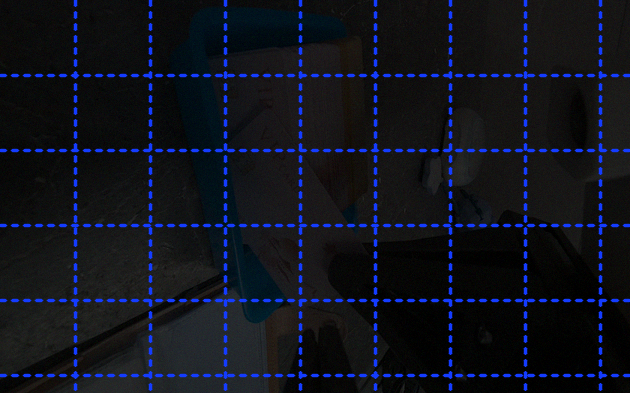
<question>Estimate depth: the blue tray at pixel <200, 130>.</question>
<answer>12.3 cm</answer>
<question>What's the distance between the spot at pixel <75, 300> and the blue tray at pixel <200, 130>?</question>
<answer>8.3 cm</answer>
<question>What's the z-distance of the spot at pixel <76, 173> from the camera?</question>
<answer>11.8 cm</answer>
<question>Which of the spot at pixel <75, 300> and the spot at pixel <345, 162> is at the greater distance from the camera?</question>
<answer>the spot at pixel <345, 162></answer>
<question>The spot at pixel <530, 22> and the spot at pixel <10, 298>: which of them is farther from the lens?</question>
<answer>the spot at pixel <530, 22></answer>
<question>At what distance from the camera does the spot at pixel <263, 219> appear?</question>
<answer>13.9 cm</answer>
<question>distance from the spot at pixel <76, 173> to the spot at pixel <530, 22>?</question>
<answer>65.9 cm</answer>
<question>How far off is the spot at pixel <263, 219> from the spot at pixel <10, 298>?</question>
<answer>9.3 cm</answer>
